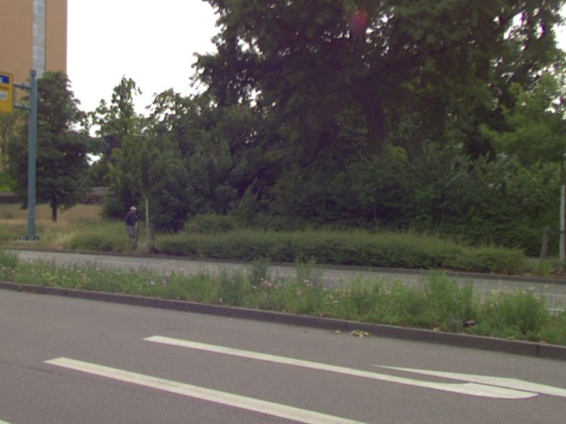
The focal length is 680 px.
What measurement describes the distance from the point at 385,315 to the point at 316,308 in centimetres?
89

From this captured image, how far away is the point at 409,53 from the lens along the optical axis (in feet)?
93.2

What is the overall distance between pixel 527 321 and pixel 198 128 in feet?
123

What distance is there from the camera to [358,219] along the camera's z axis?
2763cm

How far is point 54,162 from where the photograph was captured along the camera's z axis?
44.5 meters

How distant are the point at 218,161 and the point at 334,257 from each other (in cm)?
2029

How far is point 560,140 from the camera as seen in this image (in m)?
17.3

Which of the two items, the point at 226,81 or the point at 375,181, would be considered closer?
the point at 375,181

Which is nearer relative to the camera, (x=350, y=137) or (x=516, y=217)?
(x=516, y=217)

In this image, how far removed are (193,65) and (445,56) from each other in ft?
34.3

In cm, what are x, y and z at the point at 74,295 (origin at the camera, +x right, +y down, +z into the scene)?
(-334, 132, 1056)

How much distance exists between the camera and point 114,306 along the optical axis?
981 centimetres

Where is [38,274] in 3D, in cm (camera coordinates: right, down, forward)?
(-448, 113, 1196)

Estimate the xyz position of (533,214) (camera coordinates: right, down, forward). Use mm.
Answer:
(8238, 66, 24629)

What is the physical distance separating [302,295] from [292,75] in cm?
2023

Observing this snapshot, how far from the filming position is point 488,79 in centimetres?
2860

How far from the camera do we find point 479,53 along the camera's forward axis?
84.8ft

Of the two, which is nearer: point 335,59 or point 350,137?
point 335,59

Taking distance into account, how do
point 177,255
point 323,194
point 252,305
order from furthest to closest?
point 323,194 → point 177,255 → point 252,305

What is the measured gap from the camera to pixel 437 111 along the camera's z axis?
34601 mm

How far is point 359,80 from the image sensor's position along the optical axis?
3004 cm

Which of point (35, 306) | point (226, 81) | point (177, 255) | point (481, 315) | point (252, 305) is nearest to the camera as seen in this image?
point (481, 315)

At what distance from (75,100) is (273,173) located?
50.7ft
